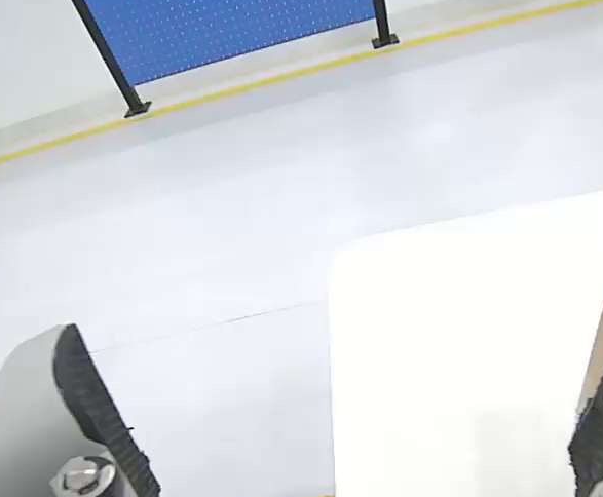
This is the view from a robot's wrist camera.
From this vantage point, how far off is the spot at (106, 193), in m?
2.307

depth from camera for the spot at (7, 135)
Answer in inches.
121.7

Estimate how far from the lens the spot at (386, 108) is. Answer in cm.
217.2

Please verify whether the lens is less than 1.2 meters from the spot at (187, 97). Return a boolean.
False

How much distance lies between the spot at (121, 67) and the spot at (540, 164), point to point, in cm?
218.9

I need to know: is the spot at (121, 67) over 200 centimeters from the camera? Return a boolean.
True

